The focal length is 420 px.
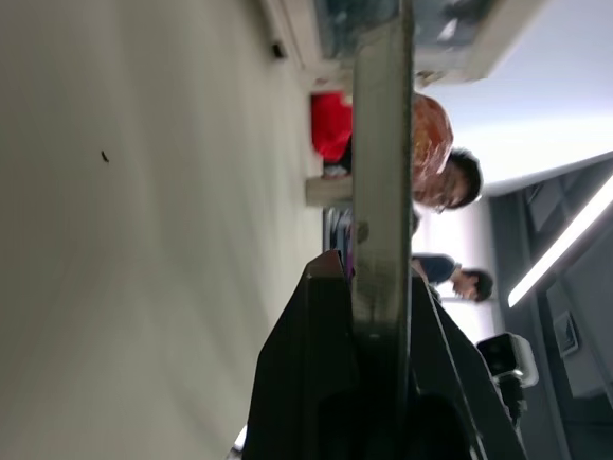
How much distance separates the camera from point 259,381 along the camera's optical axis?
0.06 m

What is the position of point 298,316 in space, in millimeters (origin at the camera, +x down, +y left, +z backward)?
(14, 1, -70)

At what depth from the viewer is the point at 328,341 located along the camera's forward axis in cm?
6.3

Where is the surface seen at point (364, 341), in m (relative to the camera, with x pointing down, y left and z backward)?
(0.017, -0.009, -0.062)

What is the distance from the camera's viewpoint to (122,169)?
12.4 cm

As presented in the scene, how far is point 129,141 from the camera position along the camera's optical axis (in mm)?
127

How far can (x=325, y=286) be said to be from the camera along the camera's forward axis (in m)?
0.07

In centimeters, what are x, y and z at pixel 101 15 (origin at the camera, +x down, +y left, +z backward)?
(-5.8, 5.6, -11.4)

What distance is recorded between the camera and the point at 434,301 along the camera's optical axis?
0.07 m

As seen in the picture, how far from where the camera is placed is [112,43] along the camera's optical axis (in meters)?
0.12

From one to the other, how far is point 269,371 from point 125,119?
0.10 meters

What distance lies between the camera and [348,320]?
0.217ft

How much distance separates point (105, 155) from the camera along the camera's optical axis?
0.12m
